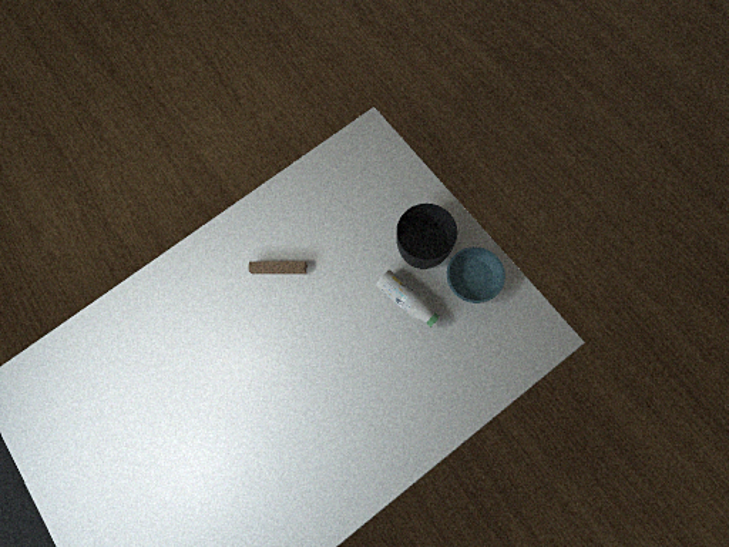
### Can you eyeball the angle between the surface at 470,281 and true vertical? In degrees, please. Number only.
90

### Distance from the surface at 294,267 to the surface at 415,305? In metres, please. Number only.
0.273

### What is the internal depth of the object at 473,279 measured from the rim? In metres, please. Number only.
0.028

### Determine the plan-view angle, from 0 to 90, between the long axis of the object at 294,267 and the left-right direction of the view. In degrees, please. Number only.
1

